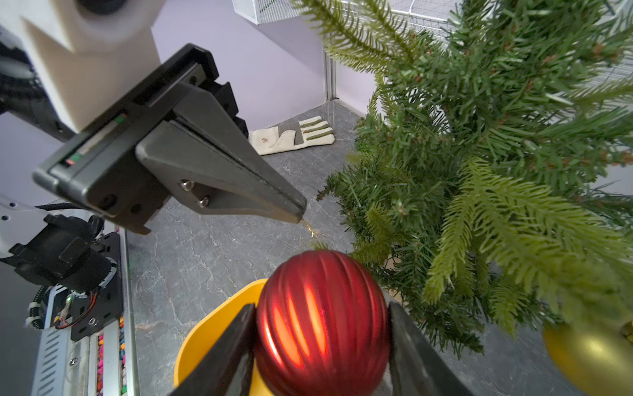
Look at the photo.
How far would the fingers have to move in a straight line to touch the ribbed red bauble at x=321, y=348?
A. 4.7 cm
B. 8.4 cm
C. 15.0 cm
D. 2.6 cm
D. 2.6 cm
